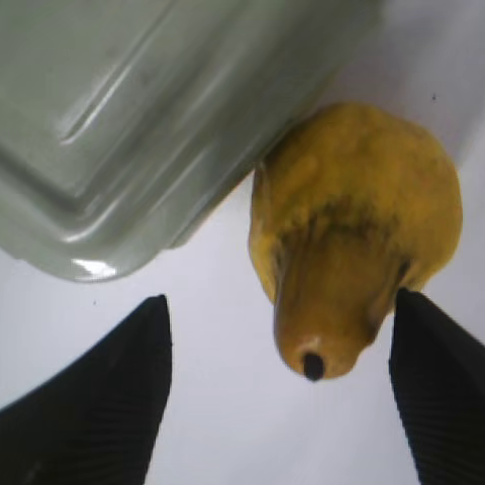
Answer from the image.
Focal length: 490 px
**Work out how much the end effector should move sideways and vertically to point at the pear near column 356, row 232. (Unit: centimetres)**
right by 1.9cm, up by 1.9cm

**How far away does the pear near column 356, row 232 sit from the point where this was shot in centimetres?**
12.6cm

